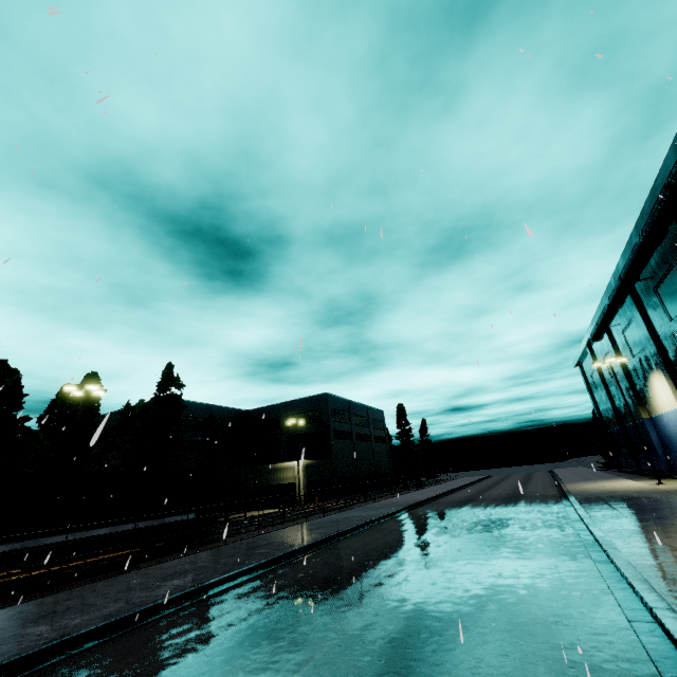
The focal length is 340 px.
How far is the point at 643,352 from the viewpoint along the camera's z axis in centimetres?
2873

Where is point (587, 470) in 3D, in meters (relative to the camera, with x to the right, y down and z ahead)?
(37.92, 20.05, 51.53)

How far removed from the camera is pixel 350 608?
8320 millimetres

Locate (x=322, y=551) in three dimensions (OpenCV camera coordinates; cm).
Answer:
(-74, 960, 1525)

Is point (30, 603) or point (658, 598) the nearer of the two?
point (658, 598)

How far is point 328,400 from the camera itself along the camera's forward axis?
52.8 metres

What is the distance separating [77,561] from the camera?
1733 cm

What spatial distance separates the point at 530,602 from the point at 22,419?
44.0 metres

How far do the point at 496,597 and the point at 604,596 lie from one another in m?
2.24

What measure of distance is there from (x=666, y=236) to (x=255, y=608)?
28.3 metres

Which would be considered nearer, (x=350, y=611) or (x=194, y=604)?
(x=350, y=611)

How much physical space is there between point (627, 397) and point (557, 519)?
27781mm

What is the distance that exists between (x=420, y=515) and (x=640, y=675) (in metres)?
20.2

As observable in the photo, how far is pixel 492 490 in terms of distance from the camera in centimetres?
3762

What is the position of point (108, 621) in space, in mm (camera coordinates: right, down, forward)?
(-5671, 6975, 8344)

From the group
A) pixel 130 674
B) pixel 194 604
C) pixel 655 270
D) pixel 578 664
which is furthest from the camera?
pixel 655 270

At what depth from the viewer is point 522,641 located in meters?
6.00

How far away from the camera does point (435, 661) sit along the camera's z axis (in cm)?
566

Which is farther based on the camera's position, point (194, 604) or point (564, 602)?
point (194, 604)

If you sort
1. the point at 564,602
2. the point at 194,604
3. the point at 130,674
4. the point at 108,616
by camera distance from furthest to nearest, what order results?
the point at 194,604 → the point at 108,616 → the point at 564,602 → the point at 130,674

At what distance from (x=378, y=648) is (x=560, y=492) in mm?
28583

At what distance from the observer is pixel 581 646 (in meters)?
5.64

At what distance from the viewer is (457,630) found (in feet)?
21.7
